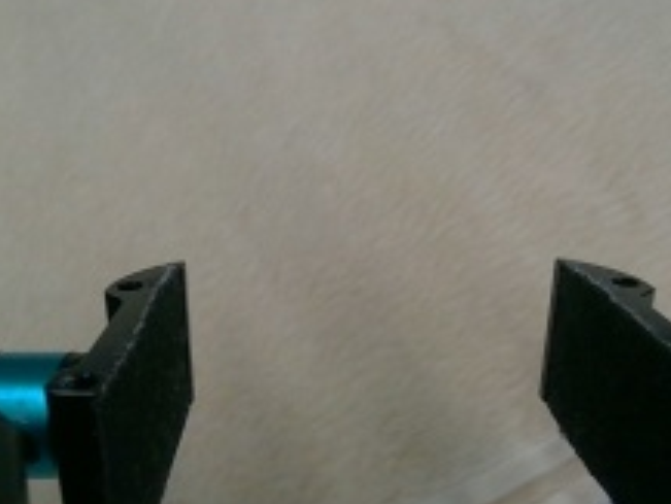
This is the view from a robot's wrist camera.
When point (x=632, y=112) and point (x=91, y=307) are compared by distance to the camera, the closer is point (x=91, y=307).
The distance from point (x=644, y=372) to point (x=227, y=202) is 116 mm.
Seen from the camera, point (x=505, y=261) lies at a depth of 163 mm.
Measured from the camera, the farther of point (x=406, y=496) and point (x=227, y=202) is point (x=227, y=202).
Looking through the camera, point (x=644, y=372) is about 80 mm away.
